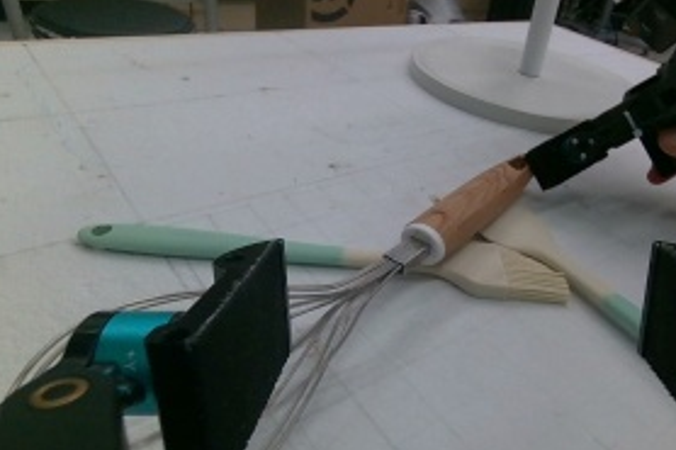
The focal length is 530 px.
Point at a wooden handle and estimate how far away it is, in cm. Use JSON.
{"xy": [446, 227], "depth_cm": 22.1}
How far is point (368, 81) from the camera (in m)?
0.42
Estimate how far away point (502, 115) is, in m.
0.39
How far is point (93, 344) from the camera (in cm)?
7.1
